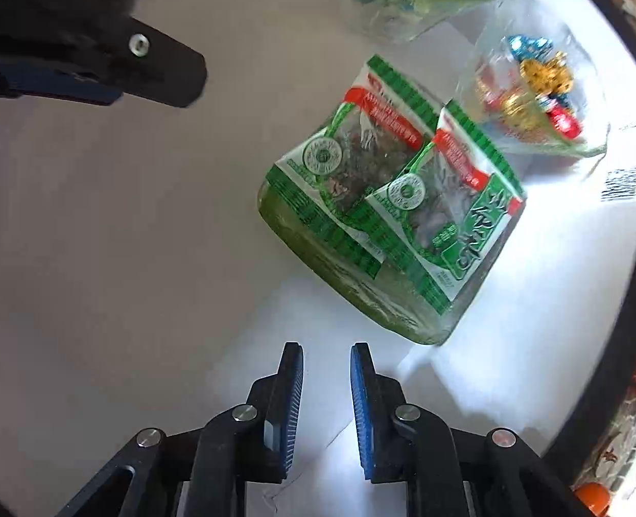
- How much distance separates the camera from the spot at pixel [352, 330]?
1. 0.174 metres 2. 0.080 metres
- 1
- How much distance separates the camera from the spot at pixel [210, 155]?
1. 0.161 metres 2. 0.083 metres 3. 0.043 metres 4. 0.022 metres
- 1
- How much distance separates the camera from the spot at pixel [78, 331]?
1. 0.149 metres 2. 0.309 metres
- 1
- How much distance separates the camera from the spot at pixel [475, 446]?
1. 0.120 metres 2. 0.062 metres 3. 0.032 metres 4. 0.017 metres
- 2
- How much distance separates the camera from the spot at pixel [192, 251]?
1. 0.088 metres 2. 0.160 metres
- 2
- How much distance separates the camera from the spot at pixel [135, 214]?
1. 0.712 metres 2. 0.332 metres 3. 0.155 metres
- 3
